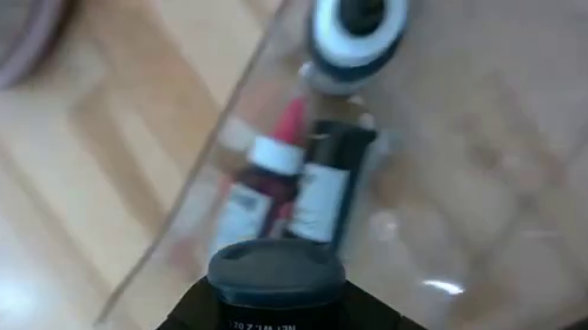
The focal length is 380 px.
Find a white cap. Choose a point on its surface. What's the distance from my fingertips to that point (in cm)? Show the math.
Where the fingertips would meet: pixel (275, 282), depth ≈ 11.0 cm
White cap: pixel (275, 154), depth ≈ 20.5 cm
Forward = object depth − fingertip depth = 20.5 − 11.0 = 9.5 cm
Right of the fingertips ≈ 0.9 cm
Down from the fingertips ≈ -5.2 cm
Total distance = √(forward² + right² + down²) = √(9.5² + 0.9² + (-5.2)²) = 10.9 cm
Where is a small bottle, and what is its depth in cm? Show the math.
Location: (262, 193)
Edges: (241, 170), (295, 190)
Span in the image = √((295 − 241)² + (190 − 170)²) = 58 px
Real span ≈ 3.3 cm
Depth = focal length × real span / span in the image = 380 × 3.3 / 58 = 21.6 cm
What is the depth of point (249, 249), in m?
0.093
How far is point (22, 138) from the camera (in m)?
0.255
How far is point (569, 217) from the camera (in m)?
0.209
